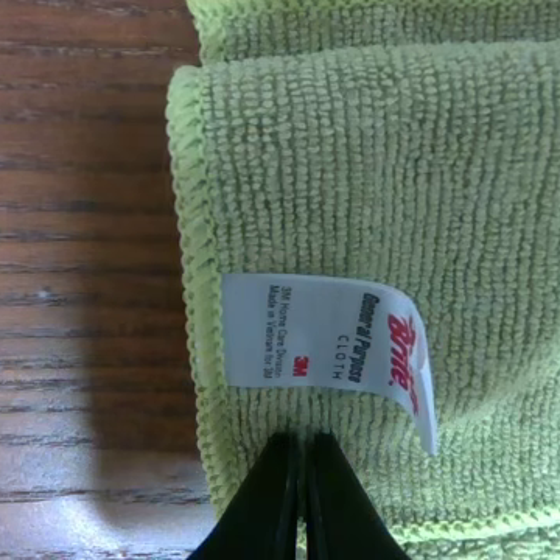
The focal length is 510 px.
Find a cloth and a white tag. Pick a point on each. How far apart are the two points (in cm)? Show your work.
Cloth: pixel (514, 157), depth ≈ 7.8 cm
White tag: pixel (322, 332), depth ≈ 8.3 cm
Offset across the image ≈ 4.0 cm
Depth offset = 8.3 - 7.8 = 0.5 cm
Straight-line distance = √(offset across the image² + depth offset²) = √(4.0² + 0.5²) = 4.0 cm
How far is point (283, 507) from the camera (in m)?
0.07
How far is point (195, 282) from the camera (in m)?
0.08
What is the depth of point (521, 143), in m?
0.08
